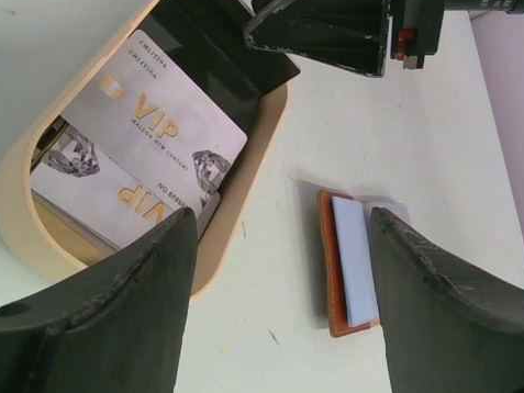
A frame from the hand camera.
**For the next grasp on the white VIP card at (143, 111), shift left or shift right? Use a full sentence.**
Horizontally, the white VIP card at (143, 111) is offset from the gripper to the left.

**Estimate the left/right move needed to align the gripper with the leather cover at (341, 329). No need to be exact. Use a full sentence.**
To be in line with the leather cover, the fingertips should slide 4 centimetres right.

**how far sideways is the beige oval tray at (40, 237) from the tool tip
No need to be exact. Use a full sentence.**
The off-center distance of the beige oval tray from the gripper centerline is 9 centimetres left.

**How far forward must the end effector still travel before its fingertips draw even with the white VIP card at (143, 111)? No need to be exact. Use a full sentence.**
Ignoring sideways offset, the white VIP card at (143, 111) is ahead of the fingertips along the tool axis by 9 centimetres.

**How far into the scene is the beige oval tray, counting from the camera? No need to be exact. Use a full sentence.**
From the lens, the beige oval tray is about 17 centimetres away.

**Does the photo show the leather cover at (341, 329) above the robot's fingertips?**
No.

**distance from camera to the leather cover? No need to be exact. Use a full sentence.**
The picture puts the leather cover at a depth of 33 centimetres.

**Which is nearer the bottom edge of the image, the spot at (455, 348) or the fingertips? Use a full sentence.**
The spot at (455, 348) is nearer the bottom of the image than the fingertips.

